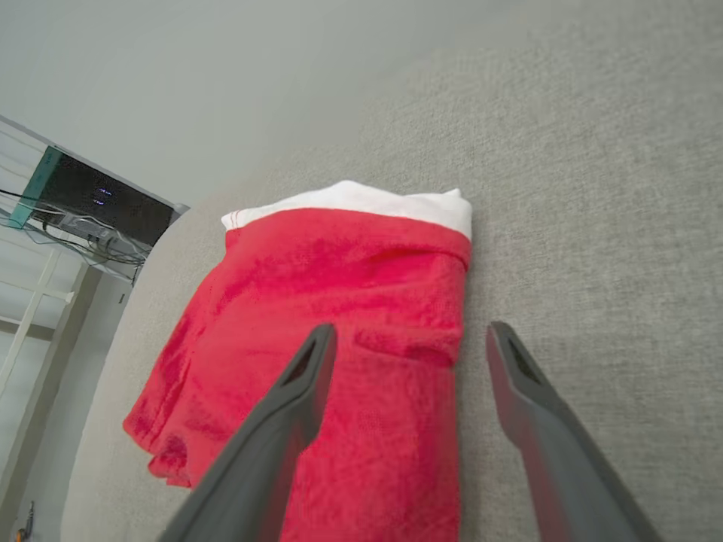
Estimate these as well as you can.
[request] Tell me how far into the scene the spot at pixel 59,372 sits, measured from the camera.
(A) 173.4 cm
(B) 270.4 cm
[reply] A
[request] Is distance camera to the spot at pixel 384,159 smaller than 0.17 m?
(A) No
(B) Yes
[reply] A
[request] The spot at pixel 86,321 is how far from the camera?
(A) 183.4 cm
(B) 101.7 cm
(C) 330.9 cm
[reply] A
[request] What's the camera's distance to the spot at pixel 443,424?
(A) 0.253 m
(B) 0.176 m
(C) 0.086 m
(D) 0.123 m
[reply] D
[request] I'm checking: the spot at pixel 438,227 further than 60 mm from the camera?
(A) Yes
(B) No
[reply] A
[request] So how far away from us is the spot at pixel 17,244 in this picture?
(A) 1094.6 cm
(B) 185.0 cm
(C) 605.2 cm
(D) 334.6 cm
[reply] B
